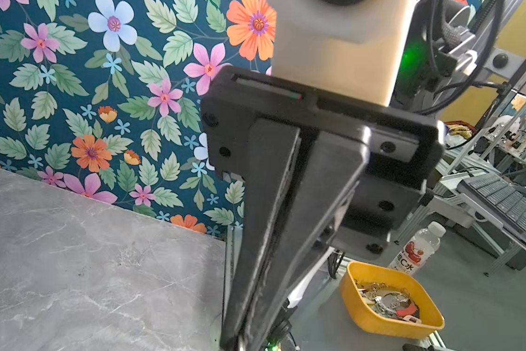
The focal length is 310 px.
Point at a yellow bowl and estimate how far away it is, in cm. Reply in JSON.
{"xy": [355, 304], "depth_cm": 71.5}
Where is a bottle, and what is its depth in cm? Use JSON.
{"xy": [424, 244], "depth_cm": 86.4}
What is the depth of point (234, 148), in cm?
15.8
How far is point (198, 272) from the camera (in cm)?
66.3
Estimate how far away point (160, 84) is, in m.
0.648
